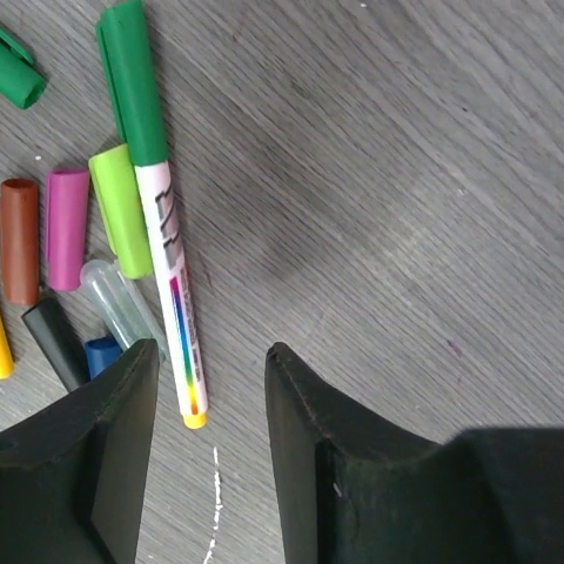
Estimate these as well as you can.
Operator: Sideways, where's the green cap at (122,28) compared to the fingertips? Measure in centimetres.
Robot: 2.1 cm left.
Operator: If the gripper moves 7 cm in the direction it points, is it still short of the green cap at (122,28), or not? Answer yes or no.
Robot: No.
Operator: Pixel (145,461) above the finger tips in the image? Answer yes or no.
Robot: No.
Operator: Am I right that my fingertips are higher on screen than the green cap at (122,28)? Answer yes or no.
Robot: No.
